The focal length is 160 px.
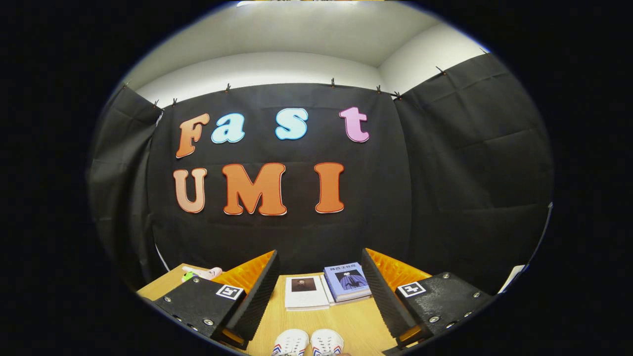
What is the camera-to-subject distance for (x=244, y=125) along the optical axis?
0.834 meters

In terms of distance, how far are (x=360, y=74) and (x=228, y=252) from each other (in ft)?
6.878

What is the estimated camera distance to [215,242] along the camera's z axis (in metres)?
0.733

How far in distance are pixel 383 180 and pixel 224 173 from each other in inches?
36.25

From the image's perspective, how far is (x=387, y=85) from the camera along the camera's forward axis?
132.2 cm

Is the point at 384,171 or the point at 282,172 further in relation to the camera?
the point at 384,171

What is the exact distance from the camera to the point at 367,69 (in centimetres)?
133.4

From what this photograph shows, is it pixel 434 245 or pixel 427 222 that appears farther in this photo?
pixel 427 222

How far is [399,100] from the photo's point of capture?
1002mm

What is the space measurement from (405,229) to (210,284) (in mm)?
1079

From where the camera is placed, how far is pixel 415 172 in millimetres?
909

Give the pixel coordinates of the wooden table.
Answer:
(356, 321)

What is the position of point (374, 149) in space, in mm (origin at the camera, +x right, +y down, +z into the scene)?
(329, -252, 946)

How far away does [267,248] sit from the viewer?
0.782m

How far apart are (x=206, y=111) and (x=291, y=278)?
1.264 metres

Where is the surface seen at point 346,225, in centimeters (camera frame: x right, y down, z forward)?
(14.4, 26.2, 86.5)

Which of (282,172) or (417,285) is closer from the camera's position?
(417,285)

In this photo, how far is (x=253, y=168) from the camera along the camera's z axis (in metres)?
0.817
